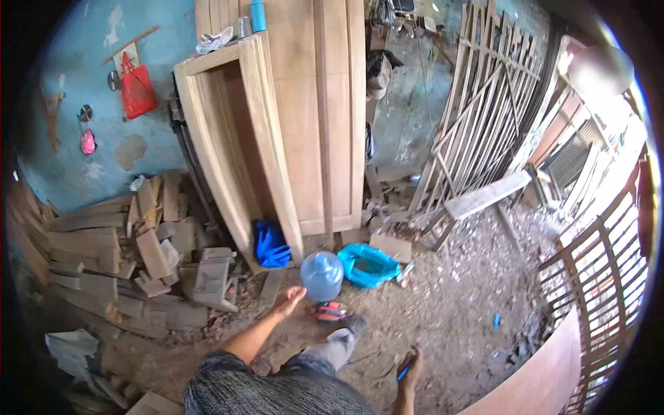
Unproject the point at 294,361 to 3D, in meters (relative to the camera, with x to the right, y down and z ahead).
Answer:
(-0.110, 0.469, 0.531)

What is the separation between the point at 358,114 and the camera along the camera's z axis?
1135mm

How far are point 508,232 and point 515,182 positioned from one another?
598 mm

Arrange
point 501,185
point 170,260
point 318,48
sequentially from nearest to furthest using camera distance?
point 318,48
point 170,260
point 501,185

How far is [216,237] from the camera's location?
1.570 m

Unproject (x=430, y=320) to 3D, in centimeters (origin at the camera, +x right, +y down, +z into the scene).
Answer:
(76.8, 84.6, 133.7)

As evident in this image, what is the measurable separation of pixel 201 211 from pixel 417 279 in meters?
1.827

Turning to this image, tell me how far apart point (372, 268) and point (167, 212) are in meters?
1.712

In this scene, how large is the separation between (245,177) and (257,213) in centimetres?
38.6

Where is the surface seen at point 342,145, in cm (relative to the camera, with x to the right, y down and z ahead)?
(7.9, -39.8, 126.1)

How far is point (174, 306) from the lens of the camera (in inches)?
48.21

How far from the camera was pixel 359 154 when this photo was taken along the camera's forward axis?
4.311 feet

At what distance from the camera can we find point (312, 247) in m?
1.731

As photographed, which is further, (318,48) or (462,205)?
(462,205)

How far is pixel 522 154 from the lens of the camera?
172.0cm

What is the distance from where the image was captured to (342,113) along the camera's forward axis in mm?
1127

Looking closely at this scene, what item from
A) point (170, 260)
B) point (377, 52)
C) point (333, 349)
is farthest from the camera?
point (170, 260)

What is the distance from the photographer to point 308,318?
54.14 inches

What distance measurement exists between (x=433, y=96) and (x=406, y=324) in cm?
170.3

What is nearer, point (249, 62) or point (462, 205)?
point (249, 62)

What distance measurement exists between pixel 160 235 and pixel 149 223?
14.4 cm

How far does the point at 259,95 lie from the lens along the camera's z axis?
0.800m
